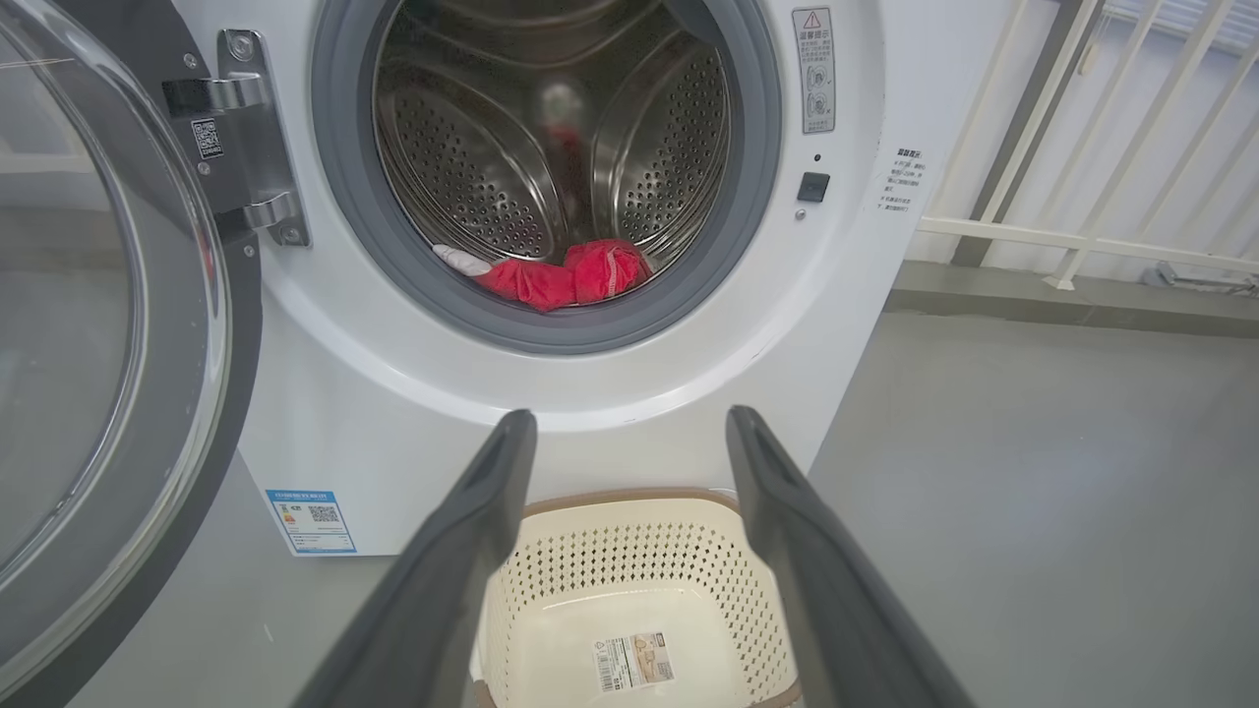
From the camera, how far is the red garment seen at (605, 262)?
I'd say 47.9 cm.
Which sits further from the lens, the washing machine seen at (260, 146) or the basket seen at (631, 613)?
the basket
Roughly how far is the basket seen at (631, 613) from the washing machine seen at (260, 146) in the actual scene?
Straight line: 56.0 cm.
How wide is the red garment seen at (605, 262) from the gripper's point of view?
The red garment seen at (605, 262): about 7.1 cm.
